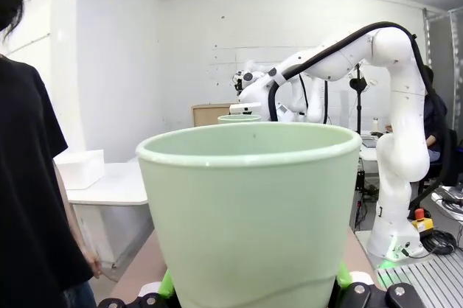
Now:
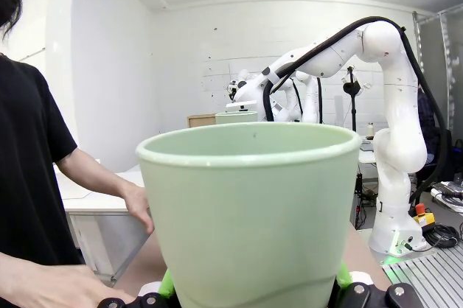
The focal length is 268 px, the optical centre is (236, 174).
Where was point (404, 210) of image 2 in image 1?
[403, 216]
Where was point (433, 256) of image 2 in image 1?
[429, 263]
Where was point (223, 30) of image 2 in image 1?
[231, 18]
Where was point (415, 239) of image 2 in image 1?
[412, 244]
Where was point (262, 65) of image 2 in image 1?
[269, 56]
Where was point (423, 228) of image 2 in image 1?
[421, 233]
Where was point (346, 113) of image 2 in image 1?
[351, 106]
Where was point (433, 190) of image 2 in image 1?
[434, 194]
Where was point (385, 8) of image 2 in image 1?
[394, 2]
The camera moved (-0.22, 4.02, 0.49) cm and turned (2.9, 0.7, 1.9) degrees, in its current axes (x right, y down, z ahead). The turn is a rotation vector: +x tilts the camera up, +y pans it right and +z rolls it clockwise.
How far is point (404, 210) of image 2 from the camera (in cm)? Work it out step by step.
Same point in image 1: (403, 216)
Lens distortion: too large to triangulate
Estimated depth ~ 73.4 cm
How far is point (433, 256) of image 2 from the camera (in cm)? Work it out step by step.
Same point in image 1: (429, 263)
Lens distortion: too large to triangulate
Estimated depth ~ 69.9 cm
